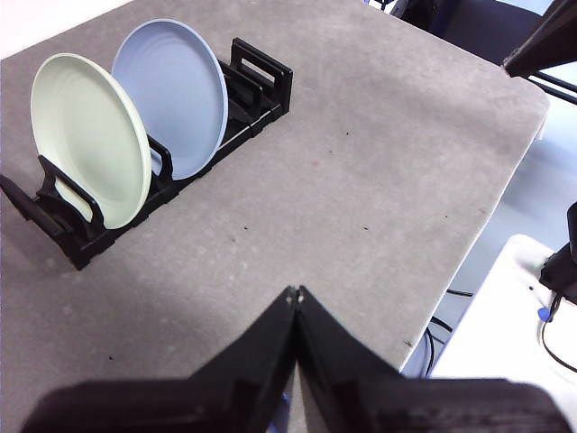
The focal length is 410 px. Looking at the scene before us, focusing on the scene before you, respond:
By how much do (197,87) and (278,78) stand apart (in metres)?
0.149

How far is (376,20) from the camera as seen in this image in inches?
34.52

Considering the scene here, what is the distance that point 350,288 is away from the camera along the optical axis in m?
0.509

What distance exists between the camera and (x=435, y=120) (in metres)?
0.709

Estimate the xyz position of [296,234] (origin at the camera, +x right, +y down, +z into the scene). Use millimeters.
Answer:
(1, 24, 545)

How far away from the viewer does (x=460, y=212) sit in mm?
597

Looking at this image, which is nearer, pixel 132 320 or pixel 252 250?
pixel 132 320

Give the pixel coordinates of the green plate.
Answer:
[89, 139]

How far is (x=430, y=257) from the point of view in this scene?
547 millimetres

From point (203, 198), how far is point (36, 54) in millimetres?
426

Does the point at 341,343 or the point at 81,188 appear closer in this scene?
the point at 341,343

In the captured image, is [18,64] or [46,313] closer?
[46,313]

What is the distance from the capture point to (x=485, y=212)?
601mm

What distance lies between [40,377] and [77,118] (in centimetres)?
28.9

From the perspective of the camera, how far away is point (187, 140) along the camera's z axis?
551 millimetres

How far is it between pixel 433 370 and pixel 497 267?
17.8 centimetres

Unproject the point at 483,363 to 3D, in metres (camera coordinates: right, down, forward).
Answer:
(0.217, 0.169, 0.476)

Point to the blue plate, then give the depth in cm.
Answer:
[176,95], 54.5 cm

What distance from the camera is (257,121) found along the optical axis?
635mm
